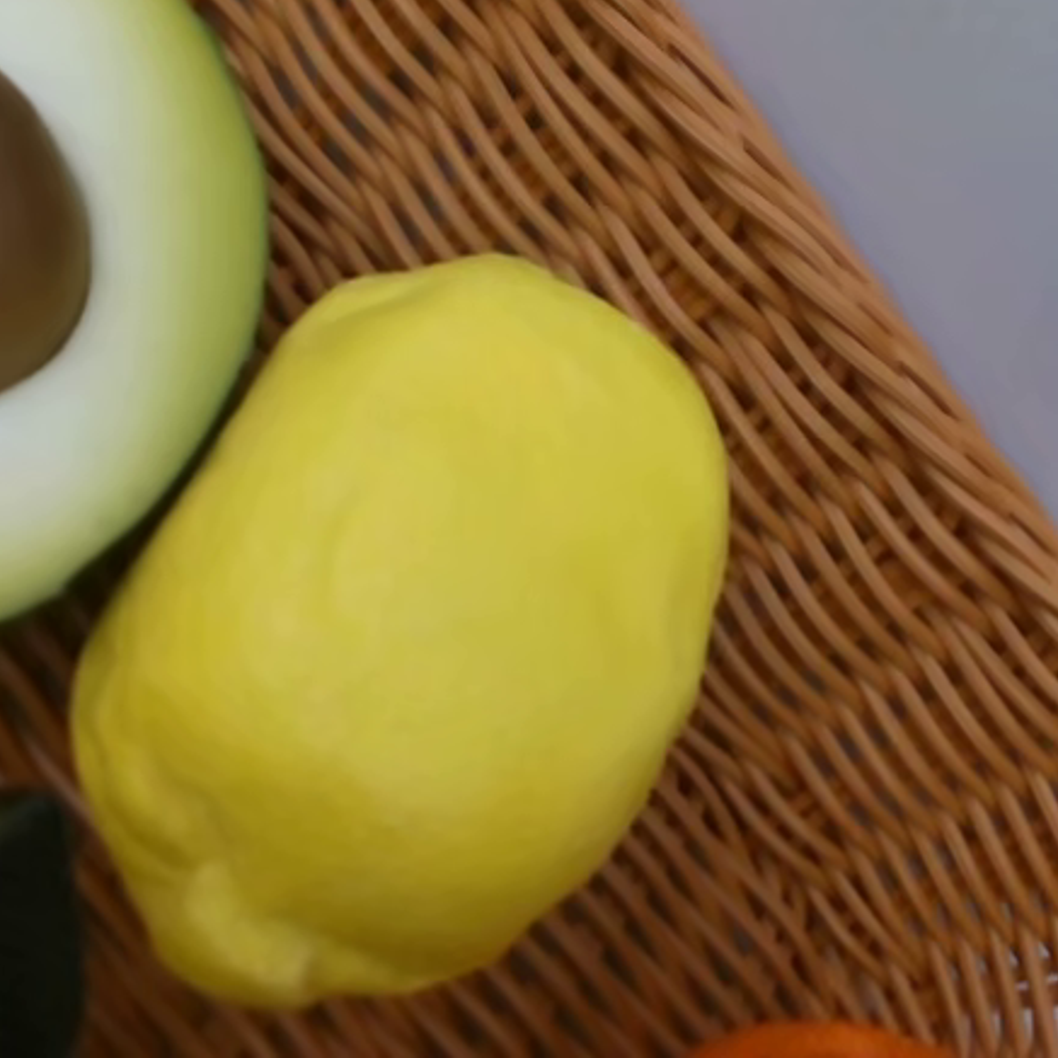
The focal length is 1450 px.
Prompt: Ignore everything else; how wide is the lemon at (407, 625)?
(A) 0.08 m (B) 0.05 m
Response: (B)

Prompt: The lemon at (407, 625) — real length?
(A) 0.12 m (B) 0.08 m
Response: (B)

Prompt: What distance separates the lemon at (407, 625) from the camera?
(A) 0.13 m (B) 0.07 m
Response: (A)

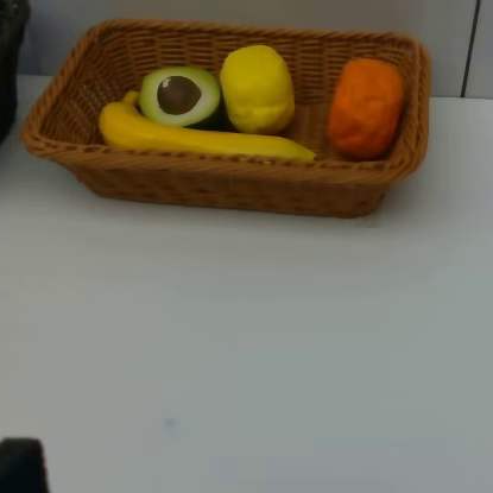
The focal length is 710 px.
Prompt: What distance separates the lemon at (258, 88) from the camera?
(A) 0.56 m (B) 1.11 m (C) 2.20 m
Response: (A)

